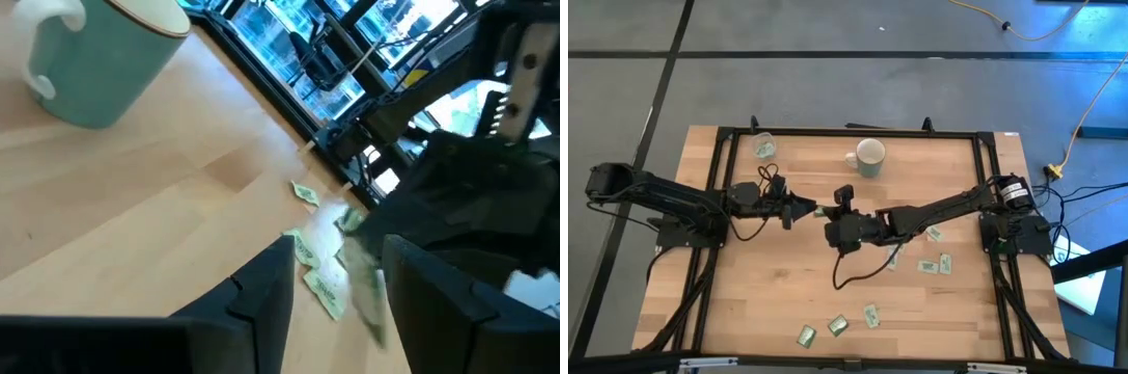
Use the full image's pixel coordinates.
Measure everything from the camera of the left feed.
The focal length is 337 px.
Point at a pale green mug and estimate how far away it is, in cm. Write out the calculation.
Location: (99, 58)
Edge pixels: (23, 64), (165, 64)
Apparent size = 165 - 23 = 142 px
Real size: about 10.8 cm
Distance = focal length * real size / apparent size = 337 * 10.8 / 142 = 25.6 cm
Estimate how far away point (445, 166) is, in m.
0.165
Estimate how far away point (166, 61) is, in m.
0.282
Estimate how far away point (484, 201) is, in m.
0.144
